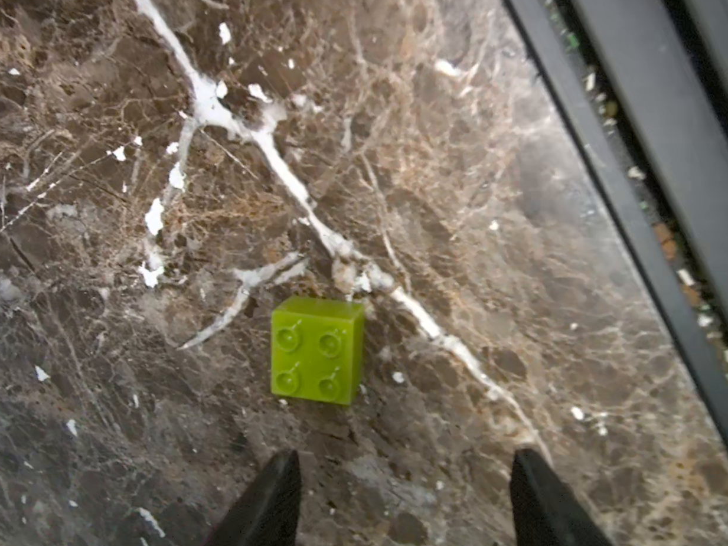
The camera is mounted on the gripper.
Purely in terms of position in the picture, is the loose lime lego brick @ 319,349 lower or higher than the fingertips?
higher
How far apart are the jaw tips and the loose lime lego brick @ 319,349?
6 cm
